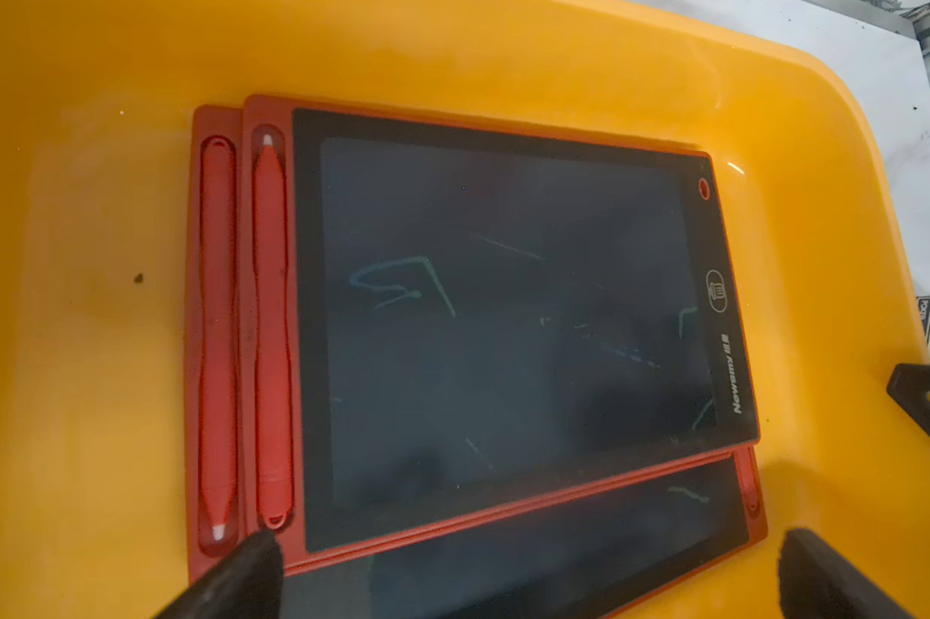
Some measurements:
gripper translation to the red stylus at (x=218, y=155)	left by 102 millimetres, then up by 46 millimetres, then forward by 100 millimetres
depth reading for the shallow yellow-orange plastic storage box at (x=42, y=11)	126 millimetres
sideways offset of the shallow yellow-orange plastic storage box from fingertips	left by 123 millimetres
